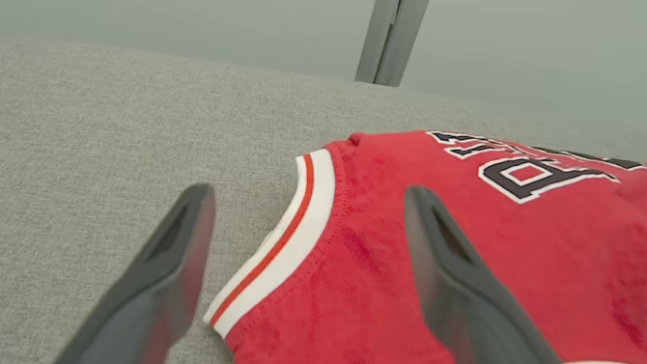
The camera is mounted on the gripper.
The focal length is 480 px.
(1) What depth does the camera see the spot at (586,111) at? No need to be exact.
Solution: 33 inches.
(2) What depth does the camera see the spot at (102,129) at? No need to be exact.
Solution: 11 inches.
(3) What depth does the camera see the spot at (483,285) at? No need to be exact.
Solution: 3 inches.
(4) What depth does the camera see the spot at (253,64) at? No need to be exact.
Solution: 28 inches.
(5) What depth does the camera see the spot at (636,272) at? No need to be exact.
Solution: 8 inches.
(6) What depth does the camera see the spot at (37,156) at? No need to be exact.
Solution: 10 inches.
